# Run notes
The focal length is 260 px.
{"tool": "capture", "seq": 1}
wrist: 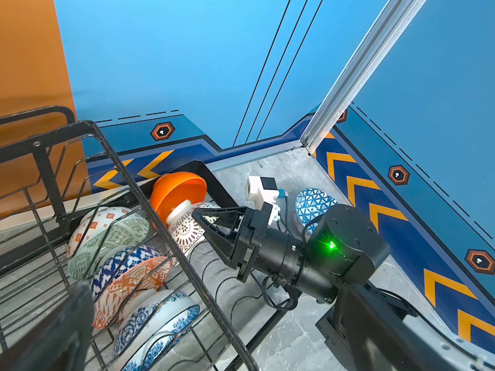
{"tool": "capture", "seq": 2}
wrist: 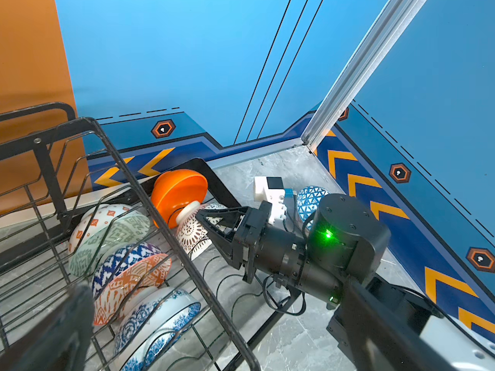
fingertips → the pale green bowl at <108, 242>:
29.4 centimeters.
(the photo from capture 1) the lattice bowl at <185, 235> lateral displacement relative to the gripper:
4.5 centimeters left.
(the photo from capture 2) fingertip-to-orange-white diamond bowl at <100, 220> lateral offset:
15.6 centimeters left.
